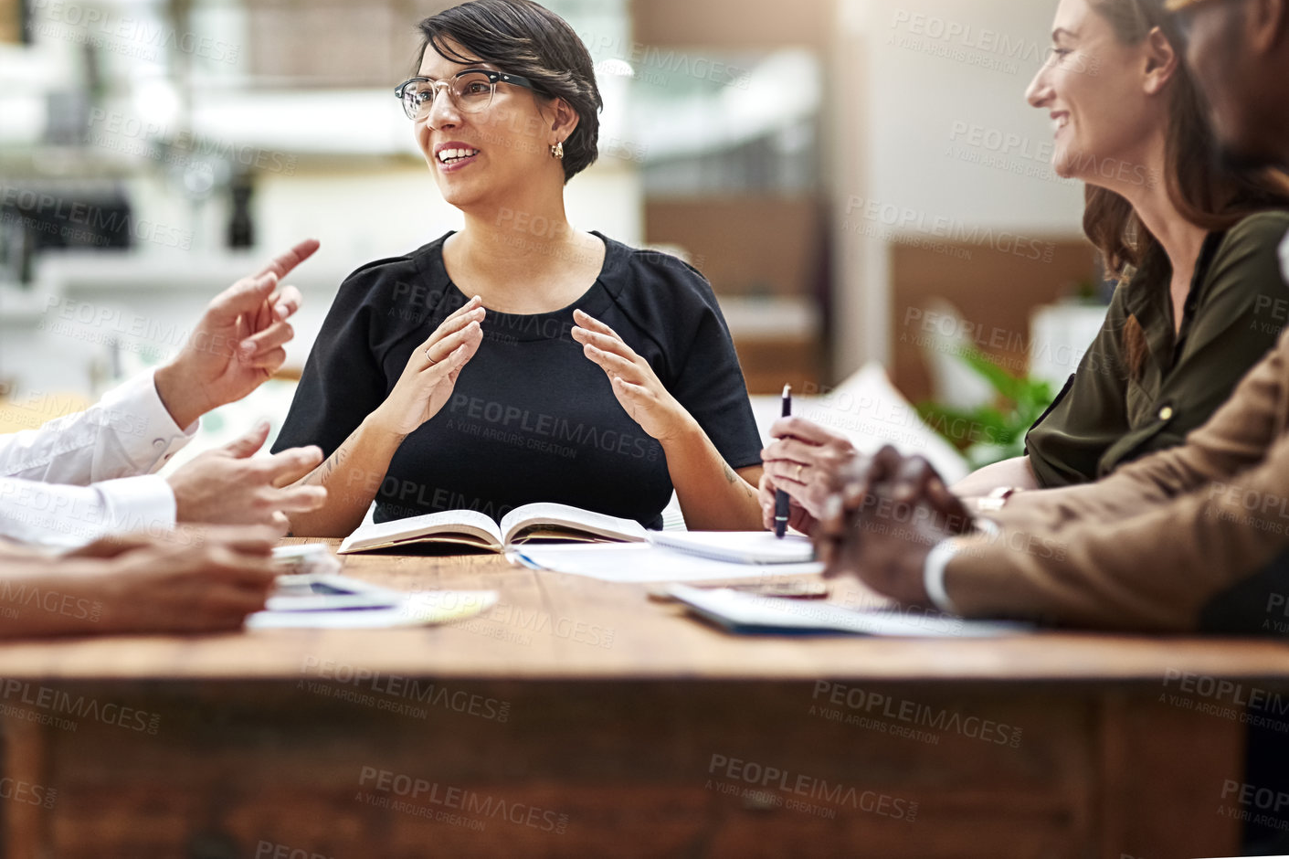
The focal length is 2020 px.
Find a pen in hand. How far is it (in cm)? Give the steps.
Position in the image: (780, 493)
Endpoints: (780, 538), (787, 383)
Span in pixels = √((787 − 780)² + (538 − 383)²) = 155 px
True span ≈ 14.1 cm
Distance = focal length × true span / span in pixels = 2020 × 14.1 / 155 = 183.8 cm
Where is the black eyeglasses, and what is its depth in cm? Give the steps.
Position in the image: (459, 89)
Endpoints: (401, 100), (530, 80)
Span in pixels = √((530 − 401)² + (100 − 80)²) = 131 px
True span ≈ 14.5 cm
Distance = focal length × true span / span in pixels = 2020 × 14.5 / 131 = 223.6 cm
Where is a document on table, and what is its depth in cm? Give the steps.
Position in the image: (828, 617)
Endpoints: (670, 592), (1030, 630)
Span in pixels = √((1030 − 670)² + (630 − 592)²) = 362 px
True span ≈ 25.4 cm
Distance = focal length × true span / span in pixels = 2020 × 25.4 / 362 = 141.7 cm
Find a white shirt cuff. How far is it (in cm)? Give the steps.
Position in the image: (144, 422)
Endpoints: (118, 387), (170, 456)
Span in pixels = √((170 − 118)² + (456 − 387)²) = 86 px
True span ≈ 8.2 cm
Distance = focal length × true span / span in pixels = 2020 × 8.2 / 86 = 192.6 cm
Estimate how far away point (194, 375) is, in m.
1.915
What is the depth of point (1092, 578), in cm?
138.4
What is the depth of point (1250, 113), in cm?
143.5
